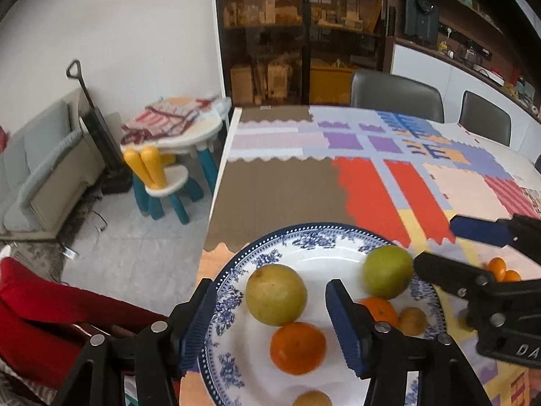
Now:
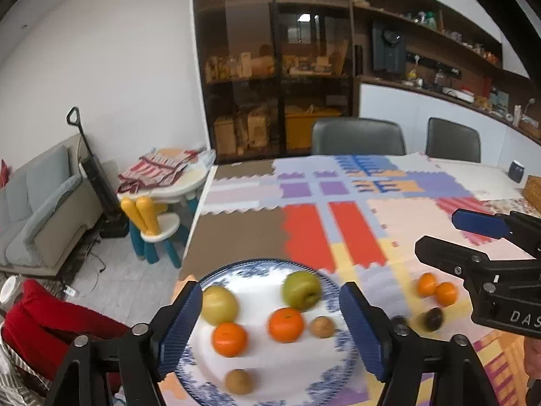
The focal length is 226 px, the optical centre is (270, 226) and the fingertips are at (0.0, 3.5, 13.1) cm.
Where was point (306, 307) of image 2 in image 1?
[394, 295]
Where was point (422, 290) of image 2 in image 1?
[497, 274]
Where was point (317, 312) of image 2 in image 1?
[405, 302]
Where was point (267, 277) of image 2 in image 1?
[334, 249]
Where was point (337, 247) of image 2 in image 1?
[405, 215]
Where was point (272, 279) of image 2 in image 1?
[341, 252]
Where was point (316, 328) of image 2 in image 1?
[408, 324]
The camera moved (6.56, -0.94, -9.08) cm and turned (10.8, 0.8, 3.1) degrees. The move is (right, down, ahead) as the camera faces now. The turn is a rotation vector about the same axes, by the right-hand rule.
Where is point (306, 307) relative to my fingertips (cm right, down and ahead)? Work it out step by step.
In image 1: (394, 295)
Lens distortion: too large to triangulate
Depth: about 24.5 cm
Right of the camera: about 4.1 cm
Down from the camera: about 9.3 cm
From the fingertips = (right, down, depth) - fingertips = (4.1, 9.3, 24.5) - (0.0, 3.5, 13.1) = (4.1, 5.8, 11.4) cm
Would closing now pinch that exact spot? no
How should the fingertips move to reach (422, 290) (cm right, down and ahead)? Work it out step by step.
In image 1: (497, 274)
Lens distortion: too large to triangulate
Depth: about 24.6 cm
Right of the camera: about 20.5 cm
Down from the camera: about 8.6 cm
From the fingertips = (right, down, depth) - fingertips = (20.5, 8.6, 24.6) - (0.0, 3.5, 13.1) = (20.5, 5.1, 11.5) cm
Would closing now pinch that exact spot? no
